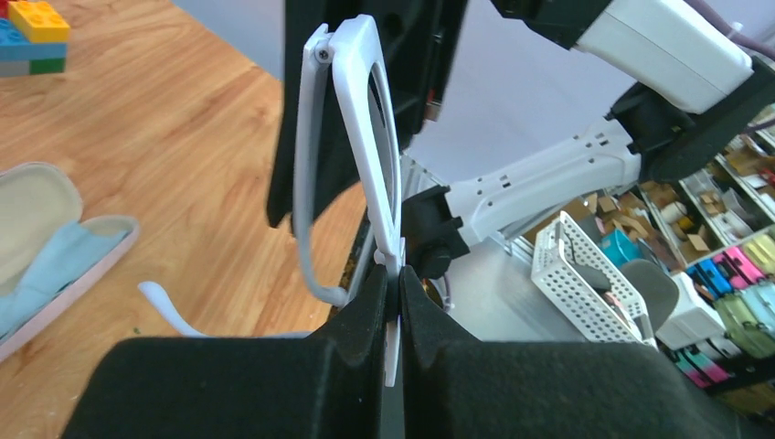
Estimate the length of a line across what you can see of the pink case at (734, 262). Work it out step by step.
Actual span ~ 34.0 cm
Edge pixels: (725, 251), (751, 284)
Span in pixels = sqrt((751 - 725)**2 + (284 - 251)**2) = 42 px
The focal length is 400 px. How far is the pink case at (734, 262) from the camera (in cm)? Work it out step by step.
Distance = focal length * actual span / span in pixels = 400 * 34.0 / 42 = 323.8 cm
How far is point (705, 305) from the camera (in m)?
2.883
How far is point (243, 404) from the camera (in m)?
0.031
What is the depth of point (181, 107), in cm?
49.4
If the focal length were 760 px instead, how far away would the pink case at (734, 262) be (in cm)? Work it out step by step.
Distance = focal length * actual span / span in pixels = 760 * 34.0 / 42 = 615.2 cm
